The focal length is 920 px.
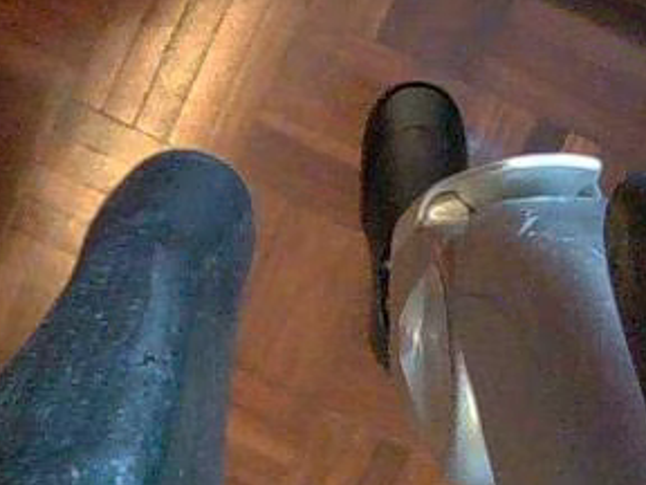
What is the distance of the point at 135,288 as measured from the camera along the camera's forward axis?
7.1 cm

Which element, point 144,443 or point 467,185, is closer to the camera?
point 144,443

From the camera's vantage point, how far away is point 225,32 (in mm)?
612

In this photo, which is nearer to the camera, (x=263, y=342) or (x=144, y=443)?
(x=144, y=443)

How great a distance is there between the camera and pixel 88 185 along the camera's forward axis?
636 millimetres

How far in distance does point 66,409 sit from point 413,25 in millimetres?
570

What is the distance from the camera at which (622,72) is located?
1.983 ft

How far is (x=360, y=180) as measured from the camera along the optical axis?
621 mm

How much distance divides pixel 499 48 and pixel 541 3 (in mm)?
42

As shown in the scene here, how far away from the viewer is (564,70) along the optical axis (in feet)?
1.986

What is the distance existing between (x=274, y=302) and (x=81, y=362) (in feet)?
1.895

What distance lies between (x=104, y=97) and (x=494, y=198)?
40.1 cm

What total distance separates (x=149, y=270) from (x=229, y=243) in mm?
16

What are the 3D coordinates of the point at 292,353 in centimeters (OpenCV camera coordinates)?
(-2.0, 7.7, 64.6)

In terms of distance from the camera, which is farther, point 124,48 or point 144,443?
point 124,48

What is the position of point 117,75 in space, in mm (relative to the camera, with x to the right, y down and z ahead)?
(-141, -115, 620)

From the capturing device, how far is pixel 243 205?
0.099 metres

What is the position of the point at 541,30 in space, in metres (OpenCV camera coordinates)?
(0.150, -0.145, 0.601)

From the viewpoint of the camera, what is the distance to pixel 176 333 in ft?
0.225

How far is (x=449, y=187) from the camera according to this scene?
1.042ft

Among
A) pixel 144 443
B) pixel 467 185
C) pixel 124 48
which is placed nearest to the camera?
pixel 144 443

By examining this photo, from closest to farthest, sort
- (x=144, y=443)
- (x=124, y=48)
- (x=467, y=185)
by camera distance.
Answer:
(x=144, y=443)
(x=467, y=185)
(x=124, y=48)

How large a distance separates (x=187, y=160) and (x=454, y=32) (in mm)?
529
